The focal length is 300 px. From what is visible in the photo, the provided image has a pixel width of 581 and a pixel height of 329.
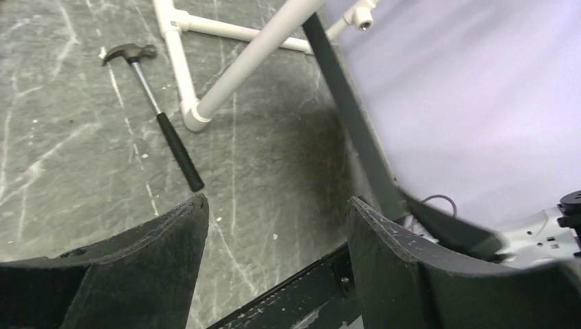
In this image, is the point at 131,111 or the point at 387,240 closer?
the point at 387,240

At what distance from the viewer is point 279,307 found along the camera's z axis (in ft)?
1.545

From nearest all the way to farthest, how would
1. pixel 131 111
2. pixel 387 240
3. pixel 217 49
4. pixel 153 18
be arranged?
1. pixel 387 240
2. pixel 131 111
3. pixel 153 18
4. pixel 217 49

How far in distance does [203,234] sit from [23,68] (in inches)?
15.76

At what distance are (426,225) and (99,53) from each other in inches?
18.94

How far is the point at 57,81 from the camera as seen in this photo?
38.2cm

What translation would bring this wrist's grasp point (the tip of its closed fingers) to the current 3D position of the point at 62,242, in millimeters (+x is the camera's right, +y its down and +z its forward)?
(-254, 70, 186)

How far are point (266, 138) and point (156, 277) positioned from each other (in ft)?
1.587

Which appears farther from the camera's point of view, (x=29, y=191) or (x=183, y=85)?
(x=183, y=85)

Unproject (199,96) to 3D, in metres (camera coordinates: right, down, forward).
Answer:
(-0.154, -0.119, 0.501)

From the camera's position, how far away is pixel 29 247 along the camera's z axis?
318 mm

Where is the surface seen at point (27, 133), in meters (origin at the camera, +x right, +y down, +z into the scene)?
(-0.311, -0.039, 0.346)

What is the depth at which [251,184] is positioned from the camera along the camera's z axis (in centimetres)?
51.3

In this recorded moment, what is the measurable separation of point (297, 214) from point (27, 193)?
386mm

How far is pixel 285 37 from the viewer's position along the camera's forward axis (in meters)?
0.305

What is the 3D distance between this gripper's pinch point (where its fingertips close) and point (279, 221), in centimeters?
38.3

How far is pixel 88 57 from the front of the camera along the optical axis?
0.416m

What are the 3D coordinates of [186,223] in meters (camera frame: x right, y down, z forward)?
(-0.040, 0.022, 0.113)

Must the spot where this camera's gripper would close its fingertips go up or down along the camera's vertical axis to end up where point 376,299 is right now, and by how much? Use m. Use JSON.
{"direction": "down", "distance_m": 0.026}

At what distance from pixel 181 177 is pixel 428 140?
2.022 ft

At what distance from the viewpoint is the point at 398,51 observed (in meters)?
0.765

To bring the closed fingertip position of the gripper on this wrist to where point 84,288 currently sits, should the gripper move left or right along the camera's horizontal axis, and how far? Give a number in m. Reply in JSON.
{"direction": "left", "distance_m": 0.035}

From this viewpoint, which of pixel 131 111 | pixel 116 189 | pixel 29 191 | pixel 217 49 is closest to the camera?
pixel 29 191

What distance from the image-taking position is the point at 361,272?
0.384ft

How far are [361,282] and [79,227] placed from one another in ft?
1.195

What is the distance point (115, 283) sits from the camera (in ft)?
0.224

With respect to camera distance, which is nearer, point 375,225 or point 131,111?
point 375,225
